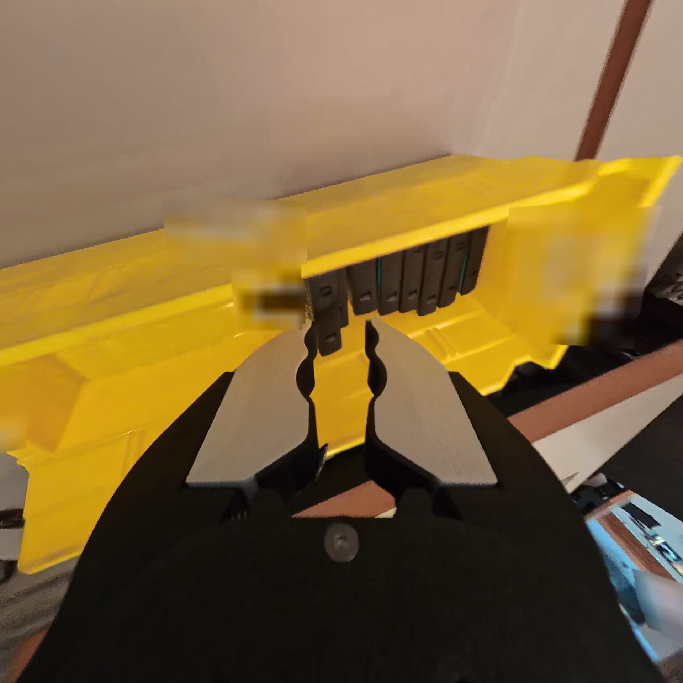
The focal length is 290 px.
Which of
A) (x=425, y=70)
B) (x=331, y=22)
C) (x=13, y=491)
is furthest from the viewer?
(x=13, y=491)

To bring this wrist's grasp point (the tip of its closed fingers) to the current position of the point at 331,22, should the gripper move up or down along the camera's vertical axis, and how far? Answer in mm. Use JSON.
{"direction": "up", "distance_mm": 125}

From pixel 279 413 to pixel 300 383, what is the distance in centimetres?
1.7

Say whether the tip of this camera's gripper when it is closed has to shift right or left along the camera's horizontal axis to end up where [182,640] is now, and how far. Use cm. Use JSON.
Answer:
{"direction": "left", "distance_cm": 2.2}

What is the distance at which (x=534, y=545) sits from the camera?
0.052 m

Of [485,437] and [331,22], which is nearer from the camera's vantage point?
[485,437]

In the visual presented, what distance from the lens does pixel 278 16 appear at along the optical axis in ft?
0.374

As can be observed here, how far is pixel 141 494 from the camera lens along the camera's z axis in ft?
0.198

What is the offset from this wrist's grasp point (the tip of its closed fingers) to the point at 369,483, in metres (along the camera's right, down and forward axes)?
(0.027, 0.149, 0.139)

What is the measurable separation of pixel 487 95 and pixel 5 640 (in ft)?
12.387

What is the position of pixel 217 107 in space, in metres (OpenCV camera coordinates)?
(-0.054, -0.103, 0.126)

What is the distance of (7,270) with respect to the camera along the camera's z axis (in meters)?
0.133

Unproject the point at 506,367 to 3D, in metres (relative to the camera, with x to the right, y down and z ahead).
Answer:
(0.094, 0.015, 0.164)

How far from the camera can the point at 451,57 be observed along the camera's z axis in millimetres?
141

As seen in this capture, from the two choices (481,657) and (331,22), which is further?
(331,22)

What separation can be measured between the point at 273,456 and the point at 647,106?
313 mm

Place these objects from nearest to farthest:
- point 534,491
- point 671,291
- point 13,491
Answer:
point 534,491
point 13,491
point 671,291

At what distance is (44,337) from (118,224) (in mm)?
103

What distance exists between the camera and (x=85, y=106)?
113 millimetres

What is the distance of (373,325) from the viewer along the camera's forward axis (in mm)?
117

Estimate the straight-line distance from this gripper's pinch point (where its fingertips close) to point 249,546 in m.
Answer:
0.106

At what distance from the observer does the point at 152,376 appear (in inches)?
7.28

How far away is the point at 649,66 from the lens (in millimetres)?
175

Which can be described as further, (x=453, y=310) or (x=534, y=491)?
(x=453, y=310)

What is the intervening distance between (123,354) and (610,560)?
6332 mm

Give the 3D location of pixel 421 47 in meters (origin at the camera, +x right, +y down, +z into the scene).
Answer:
(0.037, -0.138, 0.134)

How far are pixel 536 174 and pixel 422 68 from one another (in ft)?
0.283
